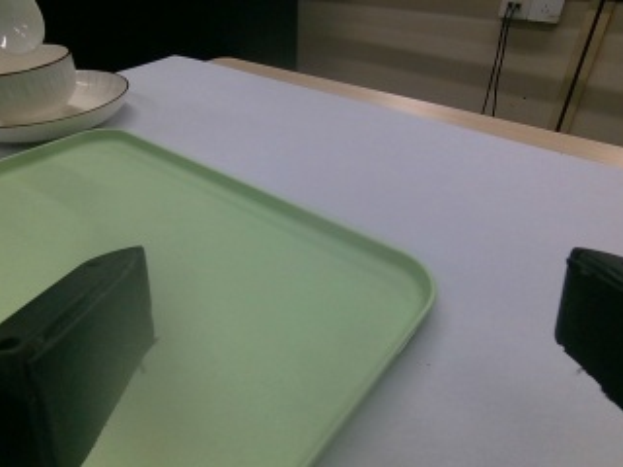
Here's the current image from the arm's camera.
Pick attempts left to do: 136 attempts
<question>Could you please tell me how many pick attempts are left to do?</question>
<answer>136 attempts</answer>
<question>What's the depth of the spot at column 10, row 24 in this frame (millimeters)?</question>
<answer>387mm</answer>
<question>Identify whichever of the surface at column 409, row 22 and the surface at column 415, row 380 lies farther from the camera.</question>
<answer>the surface at column 409, row 22</answer>
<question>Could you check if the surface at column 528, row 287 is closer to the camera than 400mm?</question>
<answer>yes</answer>
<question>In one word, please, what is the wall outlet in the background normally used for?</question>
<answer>Power</answer>
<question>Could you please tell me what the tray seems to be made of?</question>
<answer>The tray seems to be made of plastic.</answer>
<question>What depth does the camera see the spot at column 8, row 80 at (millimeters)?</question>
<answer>385mm</answer>
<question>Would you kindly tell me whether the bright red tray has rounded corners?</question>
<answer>The tray does have rounded corners, but it is light green rather than bright red.</answer>
